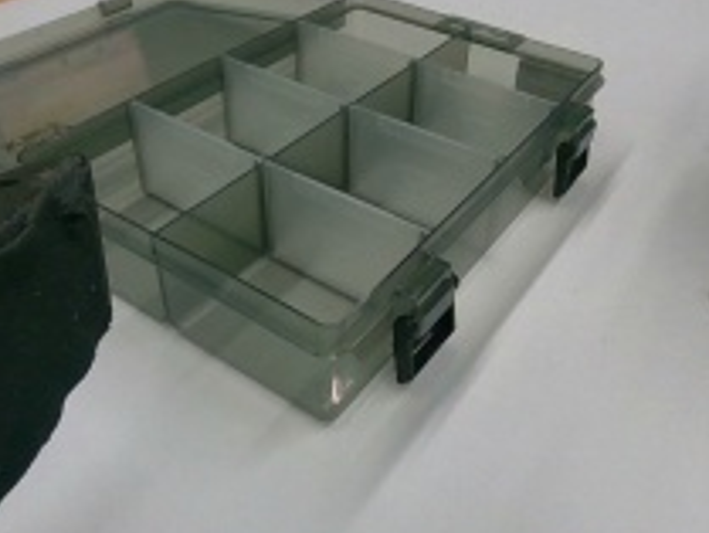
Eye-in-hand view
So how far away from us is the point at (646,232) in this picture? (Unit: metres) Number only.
0.287
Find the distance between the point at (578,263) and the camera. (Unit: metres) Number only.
0.272
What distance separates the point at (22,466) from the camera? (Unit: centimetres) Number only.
7.9
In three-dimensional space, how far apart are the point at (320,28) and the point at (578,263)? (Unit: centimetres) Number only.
15.2
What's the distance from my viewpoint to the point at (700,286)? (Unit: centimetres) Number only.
26.4
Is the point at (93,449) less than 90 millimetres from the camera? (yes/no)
no
